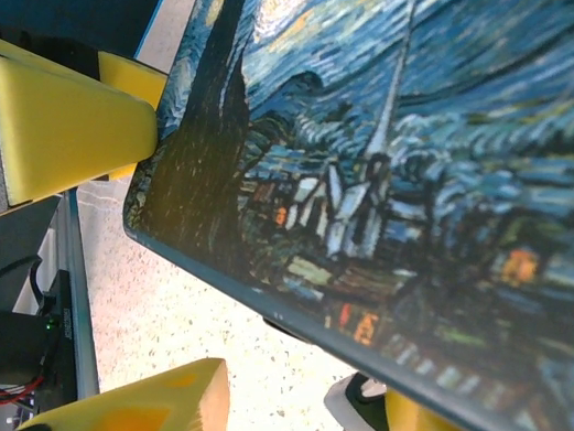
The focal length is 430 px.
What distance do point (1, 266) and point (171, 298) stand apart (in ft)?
1.818

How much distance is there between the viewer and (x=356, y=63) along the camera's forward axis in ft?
0.197

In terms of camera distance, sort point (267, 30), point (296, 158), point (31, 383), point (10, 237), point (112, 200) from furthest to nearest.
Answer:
point (10, 237) > point (112, 200) > point (31, 383) > point (267, 30) > point (296, 158)

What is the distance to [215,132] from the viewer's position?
9.2 centimetres

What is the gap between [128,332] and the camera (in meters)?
0.299

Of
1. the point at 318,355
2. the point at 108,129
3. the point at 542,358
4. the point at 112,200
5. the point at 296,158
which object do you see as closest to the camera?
the point at 542,358

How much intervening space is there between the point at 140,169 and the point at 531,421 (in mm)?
116

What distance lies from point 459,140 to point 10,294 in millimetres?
812

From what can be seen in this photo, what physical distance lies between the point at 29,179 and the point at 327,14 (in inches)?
3.14

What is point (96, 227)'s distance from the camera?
1.491ft

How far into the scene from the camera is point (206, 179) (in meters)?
0.089

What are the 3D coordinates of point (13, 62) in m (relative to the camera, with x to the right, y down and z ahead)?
(-0.062, -0.035, 0.099)

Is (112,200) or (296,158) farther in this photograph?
(112,200)

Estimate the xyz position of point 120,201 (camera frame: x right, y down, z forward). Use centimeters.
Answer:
(-15.8, -1.4, 41.5)

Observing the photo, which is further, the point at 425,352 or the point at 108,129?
the point at 108,129

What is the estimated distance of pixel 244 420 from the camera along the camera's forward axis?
0.174 meters

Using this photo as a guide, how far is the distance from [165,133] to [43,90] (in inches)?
1.18

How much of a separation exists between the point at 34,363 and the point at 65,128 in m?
0.353

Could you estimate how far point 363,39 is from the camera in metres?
0.061

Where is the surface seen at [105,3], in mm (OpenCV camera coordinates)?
(-244, -285, 585)

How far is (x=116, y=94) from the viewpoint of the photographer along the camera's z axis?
0.370 feet

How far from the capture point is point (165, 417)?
0.225 ft

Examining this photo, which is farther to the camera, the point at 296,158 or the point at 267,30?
the point at 267,30
